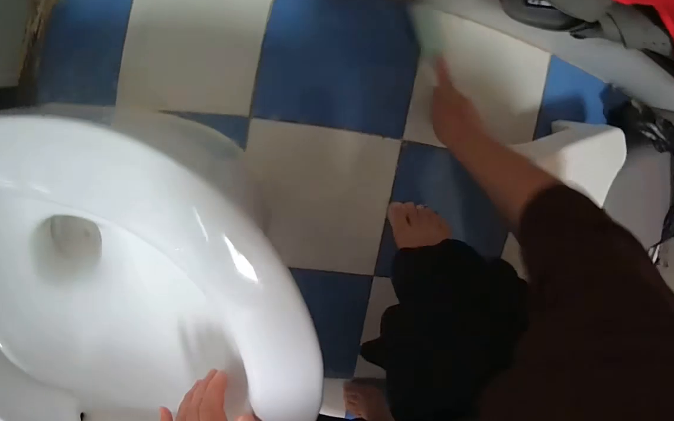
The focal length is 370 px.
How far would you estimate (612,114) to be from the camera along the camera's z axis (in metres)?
0.576

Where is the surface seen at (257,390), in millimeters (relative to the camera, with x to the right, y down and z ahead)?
(-60, 127, 234)

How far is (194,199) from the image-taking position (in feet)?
0.630

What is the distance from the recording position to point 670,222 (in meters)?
0.503

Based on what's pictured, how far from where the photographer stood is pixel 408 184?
60.9 centimetres

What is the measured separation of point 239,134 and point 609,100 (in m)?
0.718

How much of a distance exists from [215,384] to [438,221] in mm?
453

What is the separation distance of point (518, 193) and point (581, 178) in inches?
6.88

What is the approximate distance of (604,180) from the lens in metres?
0.450

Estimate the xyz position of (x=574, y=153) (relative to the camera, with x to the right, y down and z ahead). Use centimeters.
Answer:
(33.5, -9.1, 43.9)

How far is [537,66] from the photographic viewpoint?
0.555 meters

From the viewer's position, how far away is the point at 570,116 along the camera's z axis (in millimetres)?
582

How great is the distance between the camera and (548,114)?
1.906ft

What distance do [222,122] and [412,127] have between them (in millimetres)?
305

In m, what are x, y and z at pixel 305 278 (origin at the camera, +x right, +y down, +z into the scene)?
(-0.056, 0.117, 0.630)

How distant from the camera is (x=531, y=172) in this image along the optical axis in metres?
0.363
